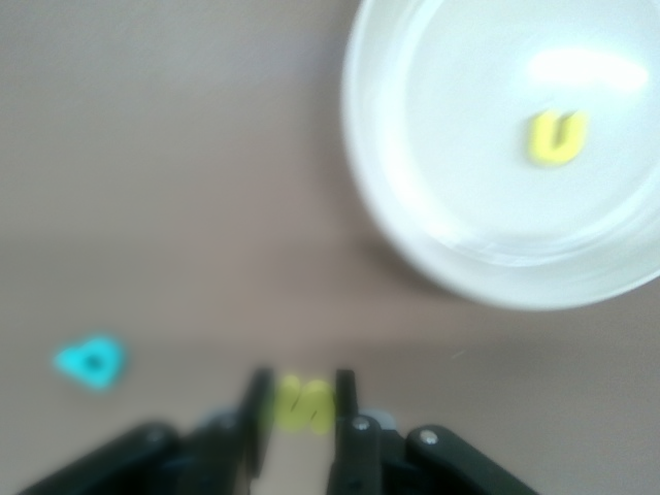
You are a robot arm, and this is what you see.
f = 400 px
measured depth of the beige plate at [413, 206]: 0.200 m
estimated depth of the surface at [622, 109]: 0.196 m
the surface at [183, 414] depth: 0.243 m
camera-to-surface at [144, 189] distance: 0.211 m
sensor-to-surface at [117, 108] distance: 0.202 m
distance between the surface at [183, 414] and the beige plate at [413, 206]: 0.185 m
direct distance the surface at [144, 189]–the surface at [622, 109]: 0.247 m
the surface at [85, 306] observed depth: 0.227 m
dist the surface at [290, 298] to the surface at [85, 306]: 0.118 m
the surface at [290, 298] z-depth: 0.225 m
